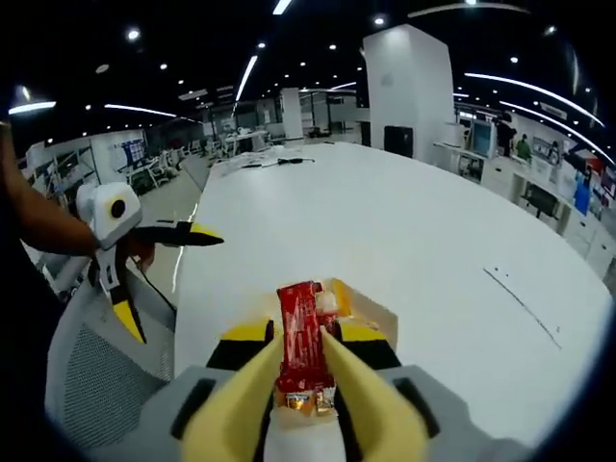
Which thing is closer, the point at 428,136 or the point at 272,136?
the point at 428,136

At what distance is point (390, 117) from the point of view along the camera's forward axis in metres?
2.50

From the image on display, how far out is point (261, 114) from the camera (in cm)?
550.3

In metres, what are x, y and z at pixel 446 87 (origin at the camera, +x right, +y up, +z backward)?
(2.176, 2.253, -1.921)

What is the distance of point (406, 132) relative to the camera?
86.34 inches

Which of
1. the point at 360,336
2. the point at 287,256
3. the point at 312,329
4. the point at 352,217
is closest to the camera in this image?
the point at 360,336

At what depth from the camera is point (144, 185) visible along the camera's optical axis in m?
4.08

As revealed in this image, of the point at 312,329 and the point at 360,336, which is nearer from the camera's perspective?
the point at 360,336

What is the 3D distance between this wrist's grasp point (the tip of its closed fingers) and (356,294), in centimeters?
15.6

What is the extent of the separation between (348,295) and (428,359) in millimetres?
151

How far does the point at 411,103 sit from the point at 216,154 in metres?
5.06

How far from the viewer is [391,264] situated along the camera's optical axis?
1.160 feet

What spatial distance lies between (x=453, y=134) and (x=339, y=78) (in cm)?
474.6

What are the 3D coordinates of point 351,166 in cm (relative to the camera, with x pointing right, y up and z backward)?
(23.3, 33.4, -95.2)

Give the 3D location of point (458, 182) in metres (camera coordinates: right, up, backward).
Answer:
(0.704, 0.233, -0.713)

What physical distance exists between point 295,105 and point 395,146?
4285mm

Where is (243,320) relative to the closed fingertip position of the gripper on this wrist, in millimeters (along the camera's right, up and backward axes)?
(-104, -78, -150)

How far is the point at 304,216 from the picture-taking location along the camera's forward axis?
0.54 m

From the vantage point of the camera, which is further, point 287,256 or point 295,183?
point 295,183

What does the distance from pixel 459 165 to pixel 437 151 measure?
1.636 feet

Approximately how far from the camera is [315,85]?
5084mm

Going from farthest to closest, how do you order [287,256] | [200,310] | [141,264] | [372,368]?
1. [287,256]
2. [200,310]
3. [141,264]
4. [372,368]

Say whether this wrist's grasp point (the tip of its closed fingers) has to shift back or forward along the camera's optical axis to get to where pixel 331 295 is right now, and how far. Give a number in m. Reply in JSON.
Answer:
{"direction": "forward", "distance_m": 0.149}

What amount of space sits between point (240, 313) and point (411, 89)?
10.014 feet

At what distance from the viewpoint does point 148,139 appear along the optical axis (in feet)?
15.11

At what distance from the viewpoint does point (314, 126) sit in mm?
5652

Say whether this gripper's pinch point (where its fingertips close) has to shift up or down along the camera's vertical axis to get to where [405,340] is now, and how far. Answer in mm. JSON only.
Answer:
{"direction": "down", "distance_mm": 90}
